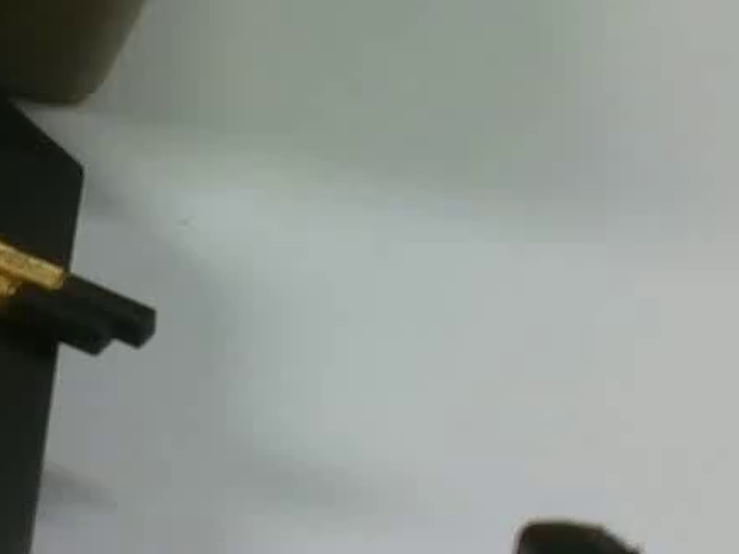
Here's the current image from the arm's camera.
Depth reading at the surface at <532, 361>?
About 38.8 centimetres.
Depth estimate for the surface at <2, 495>, please.
About 26.8 centimetres.
What's farther from the viewpoint: the surface at <529, 113> or the surface at <361, 412>?
The surface at <529, 113>.
what depth is the surface at <680, 352> at
About 40.9 centimetres.
How far does the camera sit from the surface at <315, 39>?
About 49.0 centimetres.
If I'm looking through this camera, how far away is the surface at <468, 344>?
About 38.6 centimetres.
